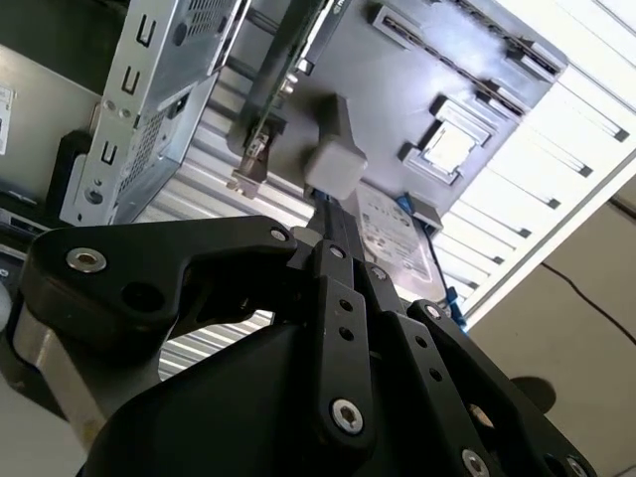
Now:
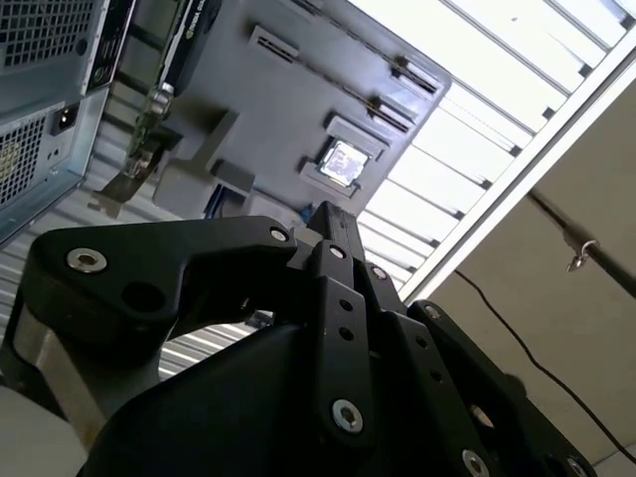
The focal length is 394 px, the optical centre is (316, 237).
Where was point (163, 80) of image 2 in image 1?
[302, 58]
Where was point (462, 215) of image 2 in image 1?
[557, 203]
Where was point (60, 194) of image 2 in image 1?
[165, 180]
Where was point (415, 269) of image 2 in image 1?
[502, 260]
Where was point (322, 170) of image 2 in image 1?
[426, 156]
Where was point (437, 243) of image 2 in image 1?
[528, 233]
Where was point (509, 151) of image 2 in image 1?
[614, 136]
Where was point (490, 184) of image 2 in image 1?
[590, 171]
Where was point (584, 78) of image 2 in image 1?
out of view
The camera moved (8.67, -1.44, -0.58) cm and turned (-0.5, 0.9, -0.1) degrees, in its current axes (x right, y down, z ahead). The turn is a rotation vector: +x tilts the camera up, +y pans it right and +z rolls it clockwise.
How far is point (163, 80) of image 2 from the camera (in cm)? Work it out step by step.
In image 1: (302, 58)
Lens distortion: small
Corrected for the turn = (302, 58) rotated by (0.5, -0.9, 0.1) degrees = (296, 54)
Shift in x = 296 - 163 = 133 px
Pixels from centre = 296 - 316 = -20 px
Depth = (focal length * move right - pixels from centre * move ahead) / shift = (394 * 8.67 - (-20) * (-0.58)) / 133 = (3415.98 - 11.6) / 133 = 3404.38 / 133 = 25.6 cm
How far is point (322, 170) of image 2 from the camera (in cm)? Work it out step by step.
In image 1: (426, 156)
Lens distortion: small
Corrected for the turn = (426, 156) rotated by (0.5, -0.9, 0.1) degrees = (420, 153)
Shift in x = 420 - 322 = 98 px
Pixels from centre = 420 - 316 = 104 px
Depth = (focal length * move right - pixels from centre * move ahead) / shift = (394 * 8.67 - 104 * (-0.58)) / 98 = (3415.98 - (-60.32)) / 98 = 3476.3 / 98 = 35.5 cm
